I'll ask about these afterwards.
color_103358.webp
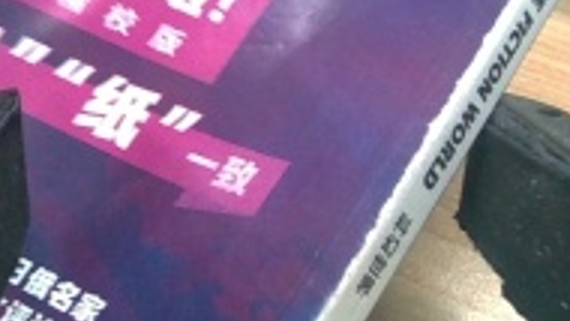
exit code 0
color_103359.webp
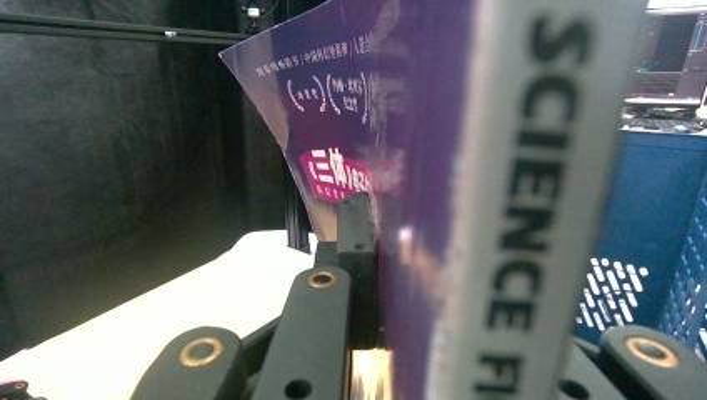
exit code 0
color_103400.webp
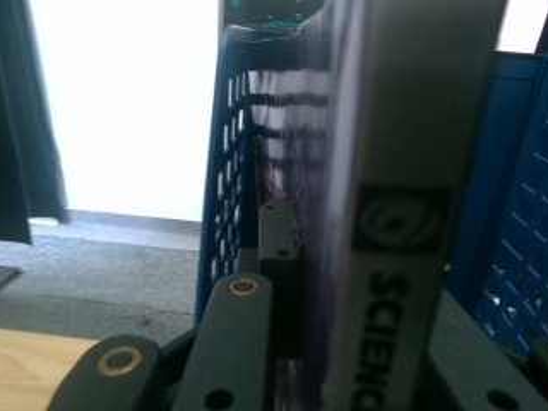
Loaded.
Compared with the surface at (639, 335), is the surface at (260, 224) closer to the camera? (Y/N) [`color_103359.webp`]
N.
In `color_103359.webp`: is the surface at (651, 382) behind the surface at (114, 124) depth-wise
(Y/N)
N.
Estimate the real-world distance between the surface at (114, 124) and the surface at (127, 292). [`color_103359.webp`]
581 millimeters
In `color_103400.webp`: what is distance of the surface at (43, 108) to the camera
About 1554 millimeters from the camera.
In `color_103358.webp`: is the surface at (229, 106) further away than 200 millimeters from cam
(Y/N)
N.
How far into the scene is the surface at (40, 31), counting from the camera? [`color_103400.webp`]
Roughly 1445 millimeters.
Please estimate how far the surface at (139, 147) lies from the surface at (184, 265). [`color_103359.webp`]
It comes to 494 millimeters.
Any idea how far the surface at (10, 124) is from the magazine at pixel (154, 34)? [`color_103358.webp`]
roughly 45 millimeters
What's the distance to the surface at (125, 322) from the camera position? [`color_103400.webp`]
It's about 1242 millimeters away.
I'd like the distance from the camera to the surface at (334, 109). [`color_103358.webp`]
It's 96 millimeters away.
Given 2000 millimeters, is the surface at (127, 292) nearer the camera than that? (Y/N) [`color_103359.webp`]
Y.
